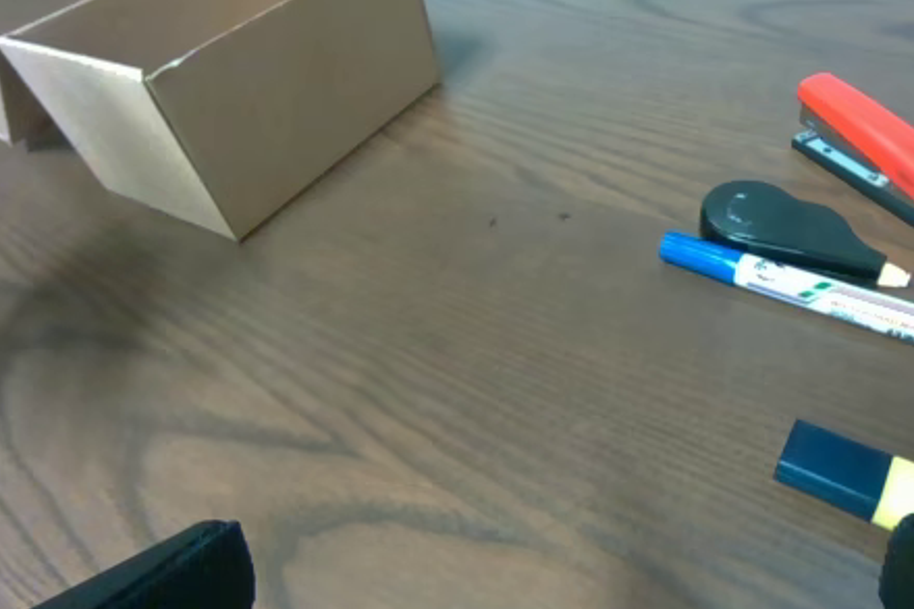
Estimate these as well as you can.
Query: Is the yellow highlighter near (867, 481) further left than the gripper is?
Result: no
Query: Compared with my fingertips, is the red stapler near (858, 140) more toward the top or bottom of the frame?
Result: top
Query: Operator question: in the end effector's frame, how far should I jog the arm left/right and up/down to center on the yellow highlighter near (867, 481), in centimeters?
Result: right: 10.0, down: 6.8
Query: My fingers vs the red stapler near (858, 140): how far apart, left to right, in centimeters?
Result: right: 14.4
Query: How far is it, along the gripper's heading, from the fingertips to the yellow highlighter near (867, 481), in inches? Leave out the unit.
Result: 4.2
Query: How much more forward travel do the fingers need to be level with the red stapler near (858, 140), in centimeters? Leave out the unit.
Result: 26.3
